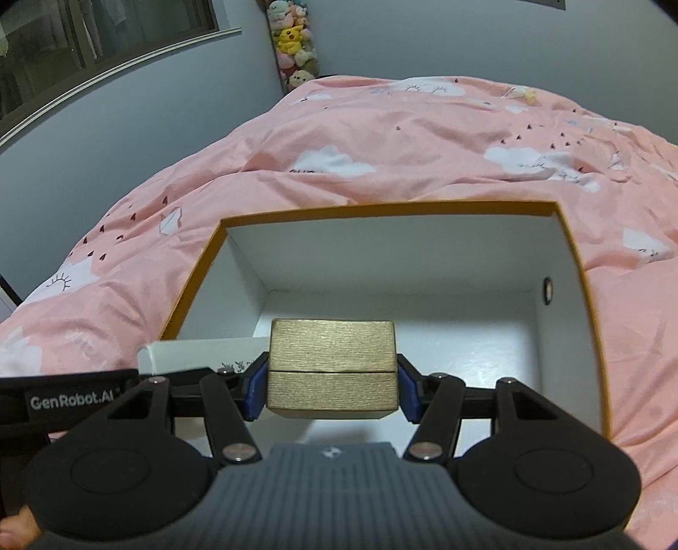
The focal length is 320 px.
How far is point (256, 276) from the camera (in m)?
0.343
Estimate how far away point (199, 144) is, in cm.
147.8
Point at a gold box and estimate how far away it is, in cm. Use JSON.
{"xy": [328, 369], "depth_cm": 12.4}
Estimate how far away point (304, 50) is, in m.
1.638
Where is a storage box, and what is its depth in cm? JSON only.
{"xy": [483, 291], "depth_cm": 28.3}
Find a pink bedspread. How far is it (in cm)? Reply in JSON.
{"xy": [342, 140], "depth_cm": 48.8}
